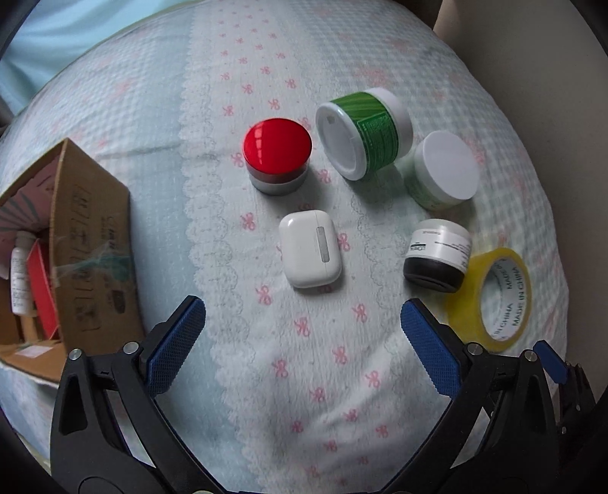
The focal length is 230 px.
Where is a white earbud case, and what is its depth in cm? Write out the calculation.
Pixel: (309, 239)
Endpoints: (303, 211), (316, 286)
Span in the image = sqrt((316 - 303)^2 + (286 - 211)^2) = 76 px
Actual span ≈ 5.5 cm
Depth = focal length * actual span / span in the image = 230 * 5.5 / 76 = 16.6 cm
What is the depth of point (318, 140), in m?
0.203
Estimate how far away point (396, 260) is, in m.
0.183
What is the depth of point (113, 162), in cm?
18.2
